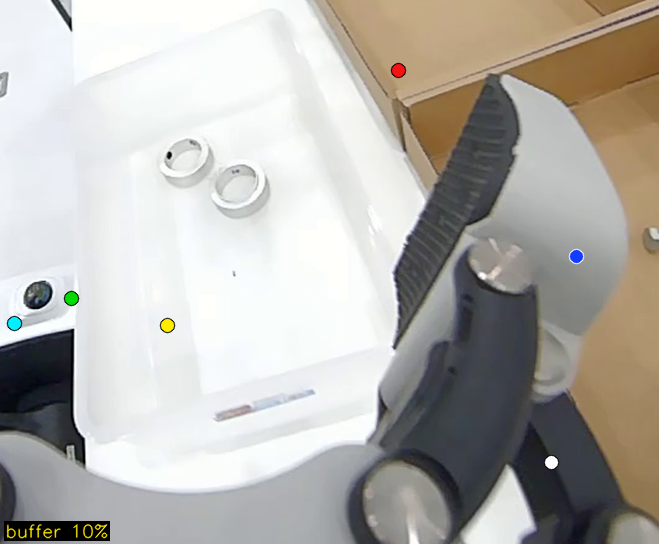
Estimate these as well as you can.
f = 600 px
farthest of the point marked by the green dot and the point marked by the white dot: The point marked by the green dot.
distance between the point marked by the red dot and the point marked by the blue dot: 48 centimeters.
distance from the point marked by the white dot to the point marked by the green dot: 86 centimeters.
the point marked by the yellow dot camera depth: 46 centimeters.
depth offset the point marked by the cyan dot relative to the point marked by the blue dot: 76 centimeters.
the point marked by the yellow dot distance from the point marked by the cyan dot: 51 centimeters.
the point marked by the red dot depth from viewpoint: 53 centimeters.
